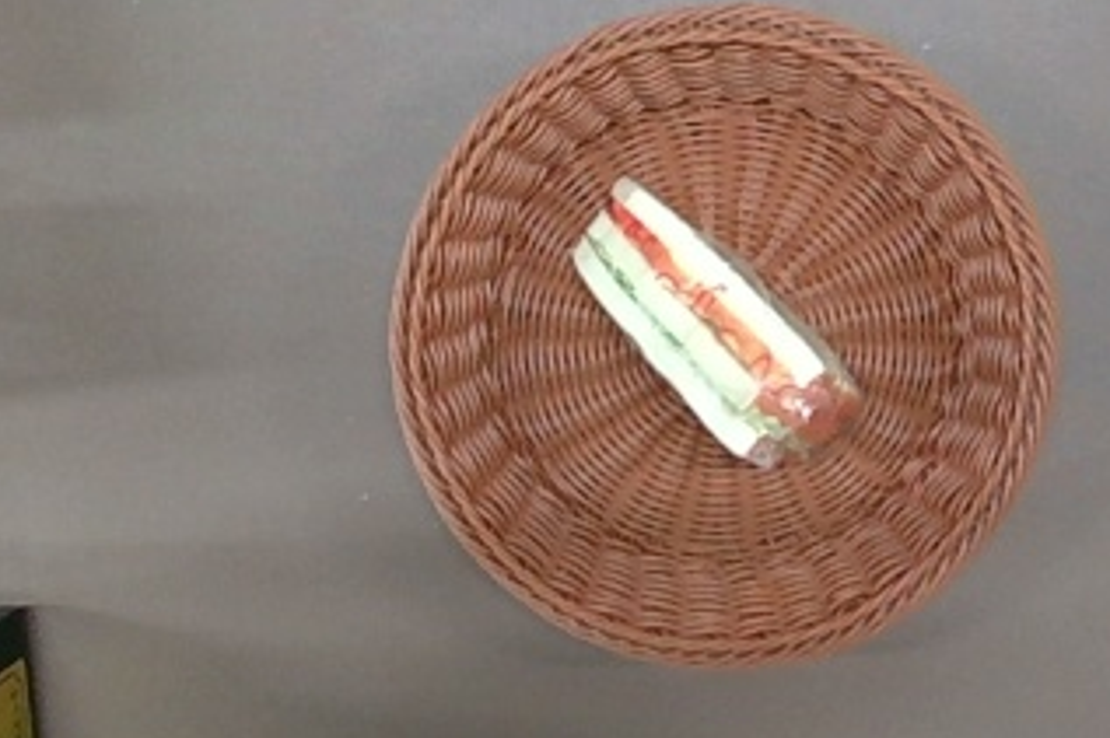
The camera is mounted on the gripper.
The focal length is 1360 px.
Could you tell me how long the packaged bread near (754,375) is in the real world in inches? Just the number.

5.2

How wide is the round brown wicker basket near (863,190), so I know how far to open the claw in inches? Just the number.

10.8

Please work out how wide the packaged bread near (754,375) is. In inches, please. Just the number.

2.2

